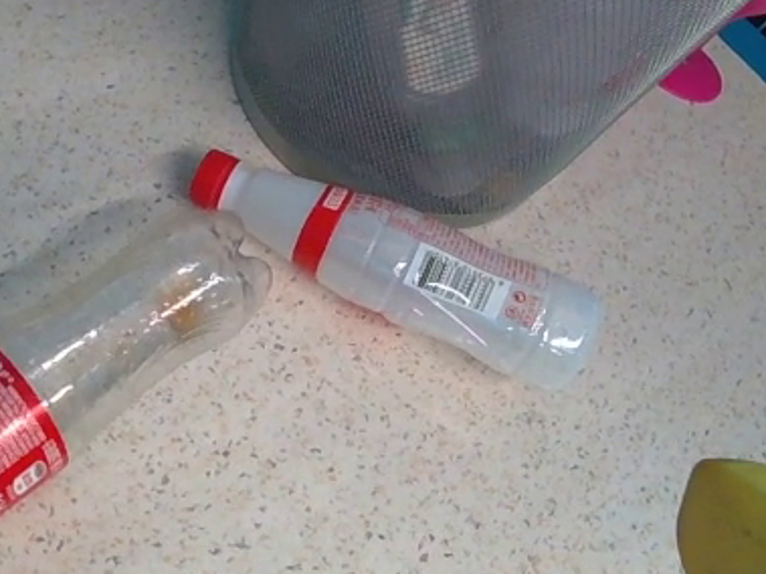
<question>Looking from the camera, where would a wedge on the bottle seen at (401,263) stop it from drifting sideways into the red cap seen at (217,166), right or left?</question>
<answer>left</answer>
<question>Suppose a camera move to centre the red cap seen at (217,166) is too large. Which side of centre will the red cap seen at (217,166) end up on, right or left?</question>
<answer>right</answer>
<question>Measuring distance in pixels from the image's bottom edge, which of the bottle seen at (401,263) or the red cap seen at (217,166) is farther?</question>
<answer>the red cap</answer>
